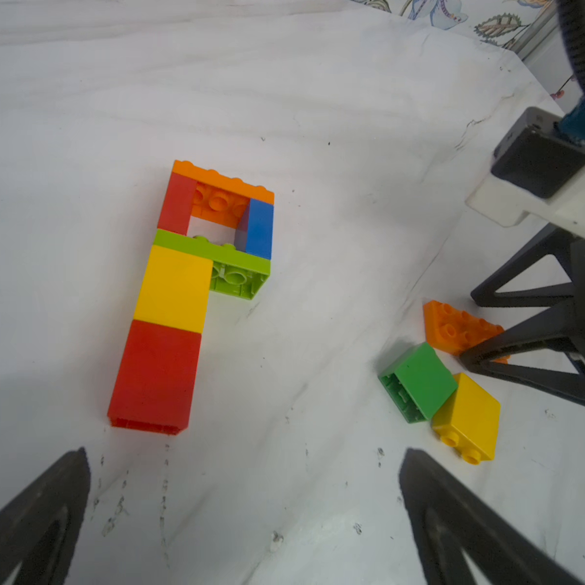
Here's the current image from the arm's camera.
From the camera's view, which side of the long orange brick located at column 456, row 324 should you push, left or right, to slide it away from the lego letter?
left
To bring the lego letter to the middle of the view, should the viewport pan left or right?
left
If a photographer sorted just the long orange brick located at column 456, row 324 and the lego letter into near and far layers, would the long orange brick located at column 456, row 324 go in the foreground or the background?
the background
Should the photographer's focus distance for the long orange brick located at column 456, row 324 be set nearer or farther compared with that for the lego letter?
farther
